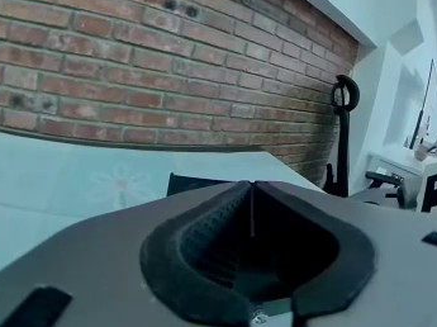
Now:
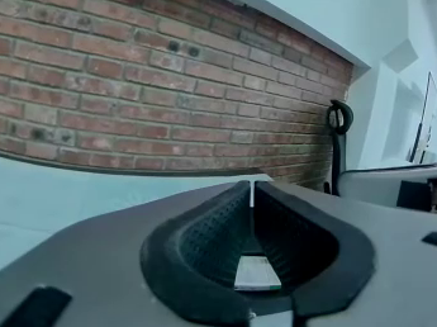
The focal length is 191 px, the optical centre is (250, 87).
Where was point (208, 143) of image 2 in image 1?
[205, 116]
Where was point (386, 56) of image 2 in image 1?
[394, 35]
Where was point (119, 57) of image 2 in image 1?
[109, 14]
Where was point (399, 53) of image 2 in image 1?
[406, 34]
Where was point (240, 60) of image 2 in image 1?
[242, 25]
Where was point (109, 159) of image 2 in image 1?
[95, 129]
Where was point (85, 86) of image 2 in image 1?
[69, 46]
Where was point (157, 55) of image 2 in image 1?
[151, 12]
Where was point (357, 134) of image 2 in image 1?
[361, 118]
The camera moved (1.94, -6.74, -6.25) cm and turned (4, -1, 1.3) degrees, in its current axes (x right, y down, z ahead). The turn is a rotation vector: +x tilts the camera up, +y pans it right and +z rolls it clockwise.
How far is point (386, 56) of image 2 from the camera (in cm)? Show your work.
In image 1: (394, 35)
Lens distortion: too large to triangulate
Depth by eye: about 105.2 cm
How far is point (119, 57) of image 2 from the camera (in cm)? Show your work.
In image 1: (109, 14)
Lens distortion: too large to triangulate
Depth by eye: about 50.6 cm
